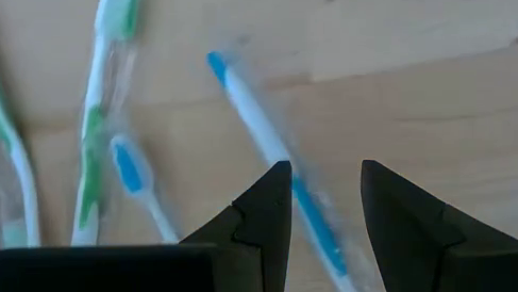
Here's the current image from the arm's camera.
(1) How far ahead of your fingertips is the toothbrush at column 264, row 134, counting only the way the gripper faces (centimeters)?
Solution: roughly 6 cm
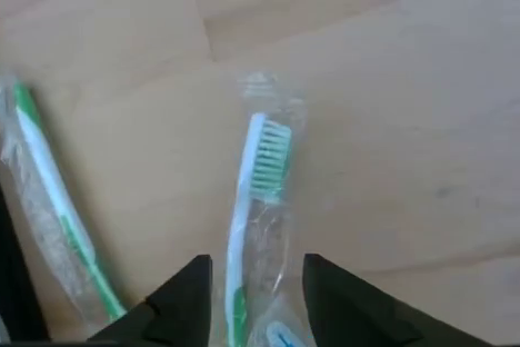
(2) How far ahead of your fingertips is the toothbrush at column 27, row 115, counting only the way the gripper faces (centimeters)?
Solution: roughly 6 cm
